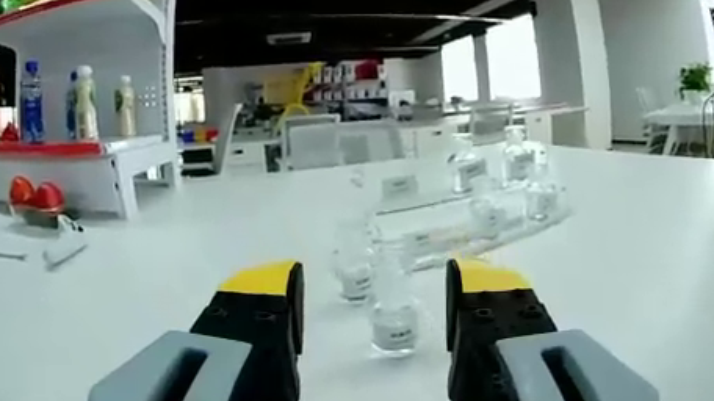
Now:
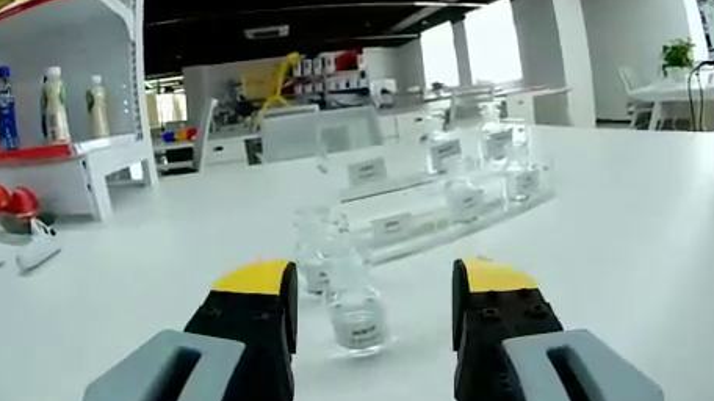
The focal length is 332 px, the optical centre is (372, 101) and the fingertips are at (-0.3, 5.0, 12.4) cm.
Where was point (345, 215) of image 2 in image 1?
[379, 227]
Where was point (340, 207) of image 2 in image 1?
[375, 219]
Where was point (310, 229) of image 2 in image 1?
[351, 240]
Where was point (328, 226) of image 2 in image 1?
[365, 237]
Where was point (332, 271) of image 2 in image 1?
[376, 280]
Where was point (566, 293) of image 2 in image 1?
[579, 307]
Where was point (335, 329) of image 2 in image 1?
[375, 332]
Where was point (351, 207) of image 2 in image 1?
[385, 220]
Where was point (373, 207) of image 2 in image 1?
[405, 221]
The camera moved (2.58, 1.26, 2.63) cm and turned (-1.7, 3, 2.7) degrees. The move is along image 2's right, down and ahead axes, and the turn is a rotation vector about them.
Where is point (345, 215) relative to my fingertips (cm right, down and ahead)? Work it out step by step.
Same point in image 1: (379, 227)
Lens distortion: too large to triangulate
Depth by eye ≈ 36.6 cm
Right of the camera ≈ -3.1 cm
Down from the camera ≈ 13.1 cm
Offset = (right, down, depth) − fingertips = (-3.1, 13.1, 36.6) − (-0.3, 5.0, 12.4) = (-2.8, 8.1, 24.2) cm
Would the fingertips close on that exact spot? no
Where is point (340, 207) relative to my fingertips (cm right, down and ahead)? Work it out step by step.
Same point in image 1: (375, 219)
Lens distortion: too large to triangulate
Depth by eye ≈ 38.1 cm
Right of the camera ≈ -3.8 cm
Down from the camera ≈ 12.6 cm
Offset = (right, down, depth) − fingertips = (-3.8, 12.6, 38.1) − (-0.3, 5.0, 12.4) = (-3.5, 7.6, 25.7) cm
Would the fingertips close on that exact spot? no
